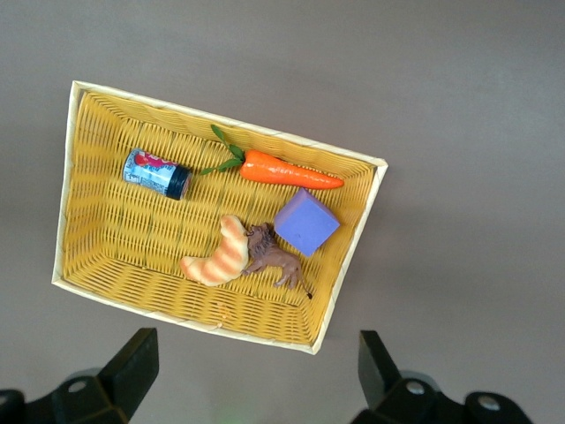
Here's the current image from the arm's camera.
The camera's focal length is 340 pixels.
For the purple block located at <305, 222> to get to the croissant, it must be dragged across the image to the left.
Sliding the carrot over to the croissant would move it in the image in this vertical direction: down.
The vertical direction in the picture that takes the croissant to the small black jar is up.
Horizontal move in the image needed to bring the small black jar to the carrot: right.
To bring the yellow basket located at <66, 177> to the horizontal middle of the image, push it to the right.
Along the image's vertical axis, the yellow basket located at <66, 177> is displaced from the brown toy animal in this direction: up.
direction to move the brown toy animal to reach the small black jar, left or right: left
